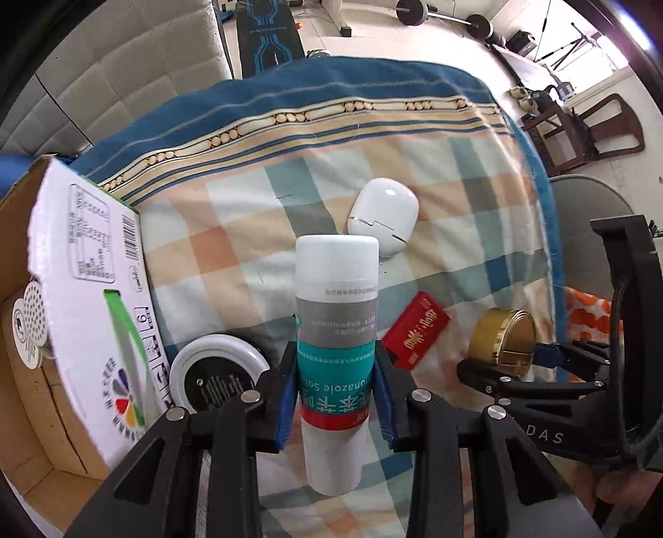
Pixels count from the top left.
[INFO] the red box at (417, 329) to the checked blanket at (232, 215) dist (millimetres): 166
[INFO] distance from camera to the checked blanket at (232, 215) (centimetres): 17.4
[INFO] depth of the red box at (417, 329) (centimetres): 19.2
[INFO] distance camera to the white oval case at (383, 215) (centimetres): 18.4
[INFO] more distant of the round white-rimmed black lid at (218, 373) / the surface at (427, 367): surface at (427, 367)
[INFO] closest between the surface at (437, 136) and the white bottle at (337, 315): white bottle at (337, 315)
